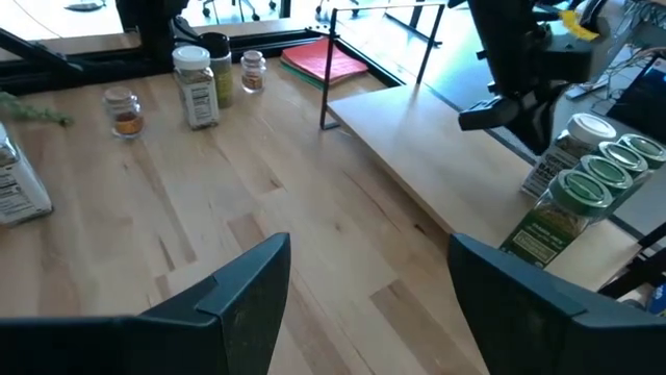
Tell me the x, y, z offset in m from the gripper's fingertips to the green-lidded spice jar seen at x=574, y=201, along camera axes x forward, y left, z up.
(0.166, -0.183, 0.009)
